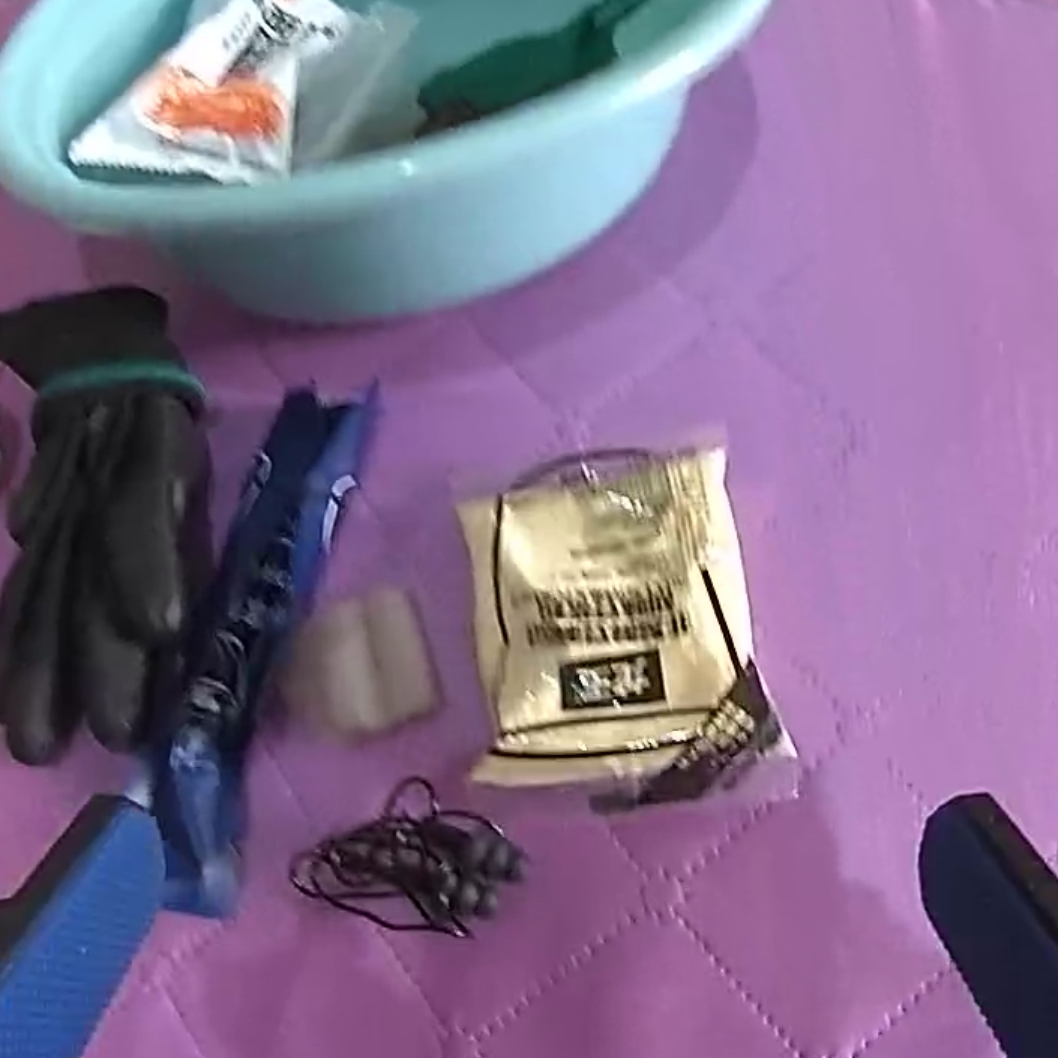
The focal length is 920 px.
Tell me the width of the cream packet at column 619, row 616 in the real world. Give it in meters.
Probably around 0.069 meters.

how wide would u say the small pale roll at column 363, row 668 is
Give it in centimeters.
Around 3.8 centimeters across.

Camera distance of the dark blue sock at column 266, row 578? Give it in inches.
9.2 inches or so.

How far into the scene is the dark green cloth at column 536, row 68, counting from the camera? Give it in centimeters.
That's 29.0 centimeters.

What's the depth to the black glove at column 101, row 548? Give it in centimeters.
23.4 centimeters or so.

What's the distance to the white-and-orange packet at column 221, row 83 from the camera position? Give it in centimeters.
That's 27.1 centimeters.

